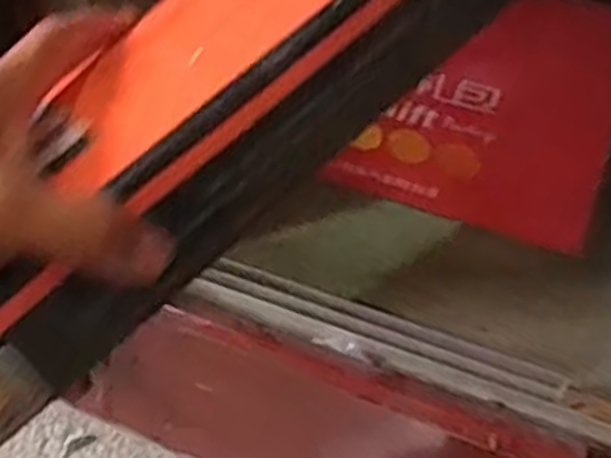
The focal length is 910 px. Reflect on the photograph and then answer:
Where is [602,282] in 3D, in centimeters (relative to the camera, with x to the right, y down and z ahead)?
(16.7, 3.0, 53.6)

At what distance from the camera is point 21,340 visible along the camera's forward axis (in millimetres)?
262

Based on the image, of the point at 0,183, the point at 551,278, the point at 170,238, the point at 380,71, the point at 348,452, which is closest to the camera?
the point at 0,183

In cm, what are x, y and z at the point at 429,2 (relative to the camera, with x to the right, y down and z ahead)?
(4.2, -7.7, 31.0)

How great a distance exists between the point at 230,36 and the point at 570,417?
28.6 cm

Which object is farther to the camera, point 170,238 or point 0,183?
point 170,238

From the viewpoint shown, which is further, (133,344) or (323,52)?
(133,344)

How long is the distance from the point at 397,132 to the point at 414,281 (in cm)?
8.7

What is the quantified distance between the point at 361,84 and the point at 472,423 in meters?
0.244

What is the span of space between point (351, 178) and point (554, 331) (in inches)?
5.77

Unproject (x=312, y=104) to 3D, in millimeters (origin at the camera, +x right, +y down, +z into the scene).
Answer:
(2, -41, 294)

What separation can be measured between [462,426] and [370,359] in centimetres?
5.7

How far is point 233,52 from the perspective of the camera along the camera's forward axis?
0.957 feet

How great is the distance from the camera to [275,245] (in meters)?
0.553

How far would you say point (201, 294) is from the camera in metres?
0.511

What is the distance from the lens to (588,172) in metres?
0.543

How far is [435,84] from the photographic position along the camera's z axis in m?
0.496

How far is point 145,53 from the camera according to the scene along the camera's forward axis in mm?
307

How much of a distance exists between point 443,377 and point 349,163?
141 mm

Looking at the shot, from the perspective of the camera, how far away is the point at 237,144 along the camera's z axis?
0.285 metres

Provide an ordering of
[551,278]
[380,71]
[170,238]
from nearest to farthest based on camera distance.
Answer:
[170,238], [380,71], [551,278]

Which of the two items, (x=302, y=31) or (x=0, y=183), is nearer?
(x=0, y=183)

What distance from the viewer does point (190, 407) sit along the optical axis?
719 millimetres
